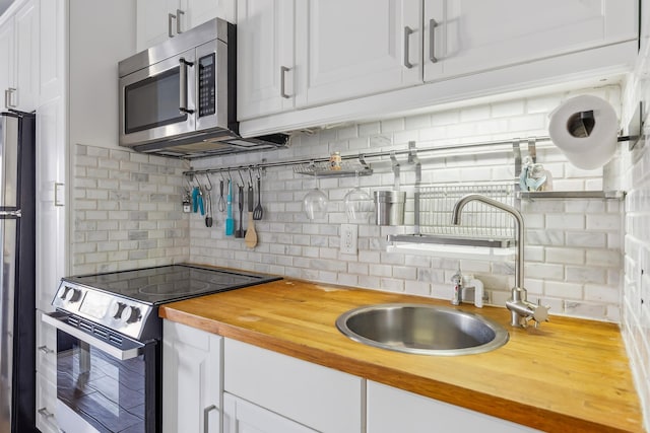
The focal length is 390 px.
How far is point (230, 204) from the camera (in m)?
2.22
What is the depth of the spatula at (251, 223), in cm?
214.5
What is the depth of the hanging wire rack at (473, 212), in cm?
147.5
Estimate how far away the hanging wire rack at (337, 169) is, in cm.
174.7
